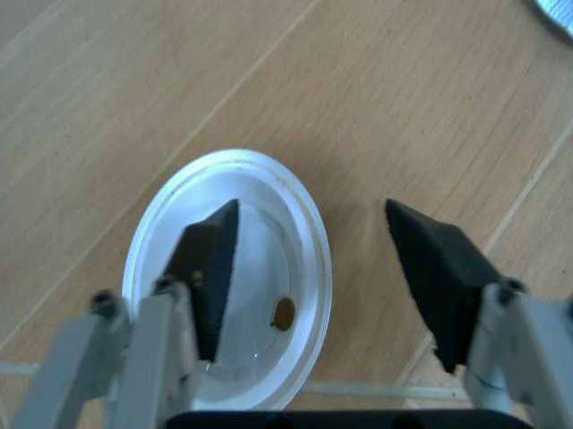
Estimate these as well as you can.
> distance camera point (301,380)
It's roughly 11.4 cm from the lens.
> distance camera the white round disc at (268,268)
It's roughly 13.0 cm from the lens.
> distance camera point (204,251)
It's roughly 8.2 cm from the lens.
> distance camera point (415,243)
It's roughly 9.4 cm from the lens.
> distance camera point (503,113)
It's roughly 14.3 cm from the lens.
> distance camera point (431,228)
It's roughly 9.0 cm from the lens.
